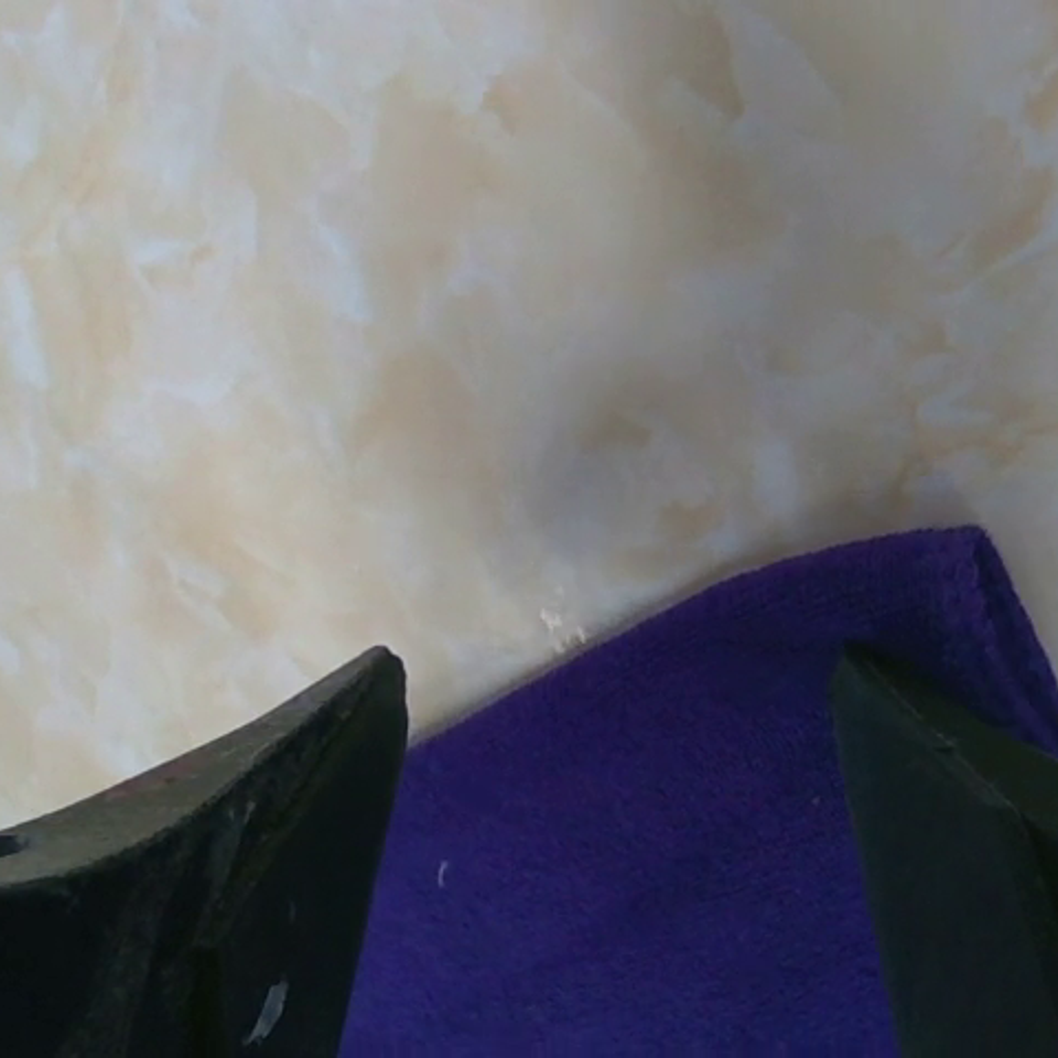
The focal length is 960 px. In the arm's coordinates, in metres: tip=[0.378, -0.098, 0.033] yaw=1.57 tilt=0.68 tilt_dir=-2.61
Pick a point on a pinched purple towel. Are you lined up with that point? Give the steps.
Pinched purple towel: pixel (620, 902)
Where the gripper would land if lowered vertically: (655, 636)
Gap right in the image ~ -0.008 m
Gap up in the image ~ -0.058 m
Image right, in the arm's axes = (cos(yaw), sin(yaw)) = (cos(1.57), sin(1.57)) = (0.001, 1.000)
Image up, in the arm's axes = (-sin(yaw), cos(yaw)) = (-1.000, 0.001)
Move = gap right * image right + gap up * image up = -0.008 * (0.001, 1.000) + (-0.058) * (-1.000, 0.001) = (0.058, -0.008) m
Target = tip + move = (0.378, -0.098) + (0.058, -0.008) = (0.436, -0.106) m
Length of the move = sqrt(0.058**2 + (-0.008)**2) = 0.059 m
Lined up (within 0.02 m)? 0.059 >= 0.02, so no
